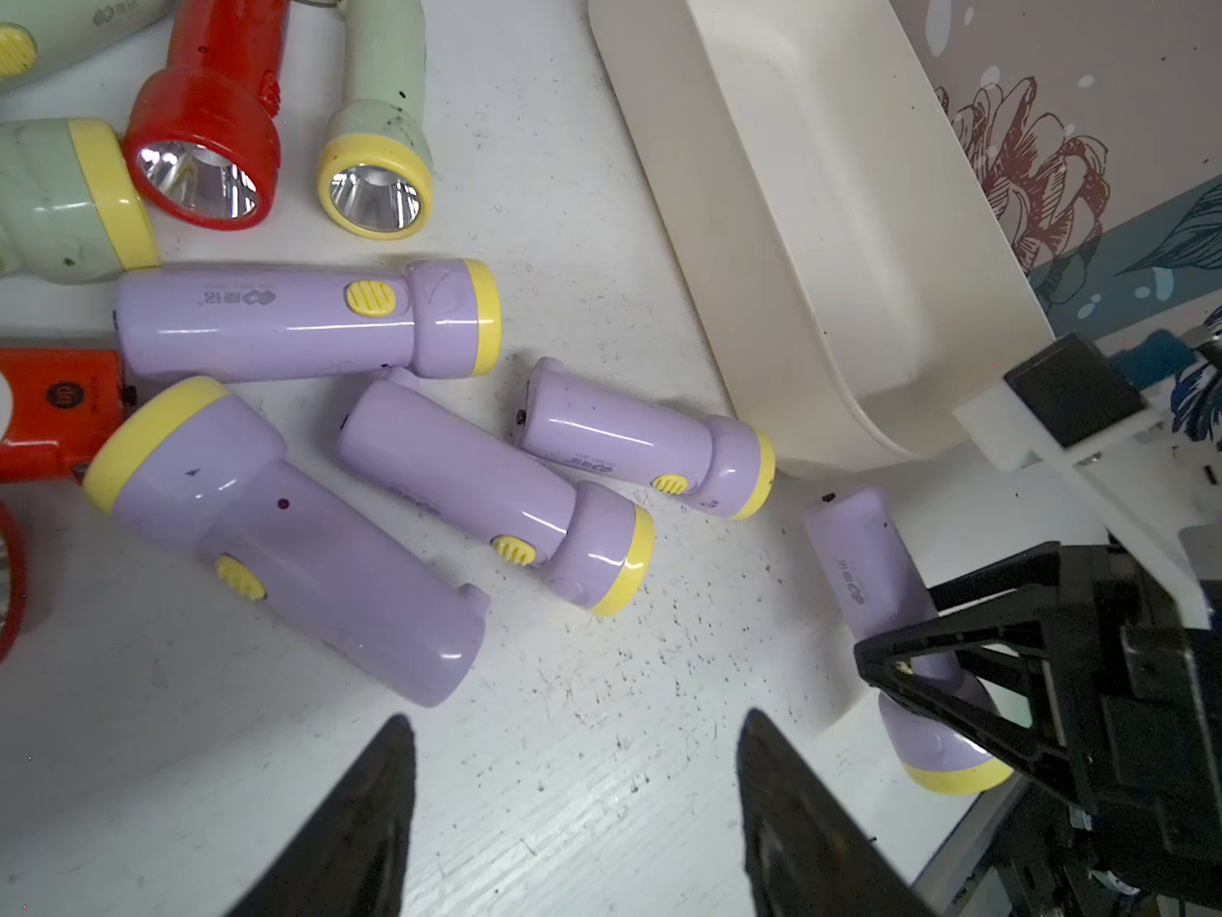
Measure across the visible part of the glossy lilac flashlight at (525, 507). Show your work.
Real span ~ 11.9 cm
Edge pixels: (355, 405), (642, 577)
Span in the image = sqrt((642 - 355)**2 + (577 - 405)**2) = 335 px
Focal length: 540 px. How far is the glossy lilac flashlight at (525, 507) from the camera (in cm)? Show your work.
Depth = focal length * real span / span in the image = 540 * 11.9 / 335 = 19.2 cm
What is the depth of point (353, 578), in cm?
16.4
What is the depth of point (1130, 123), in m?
0.48
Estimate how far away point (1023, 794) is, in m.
0.33
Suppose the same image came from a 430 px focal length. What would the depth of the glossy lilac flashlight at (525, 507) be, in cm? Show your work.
Depth = focal length * real span / span in the image = 430 * 11.9 / 335 = 15.3 cm
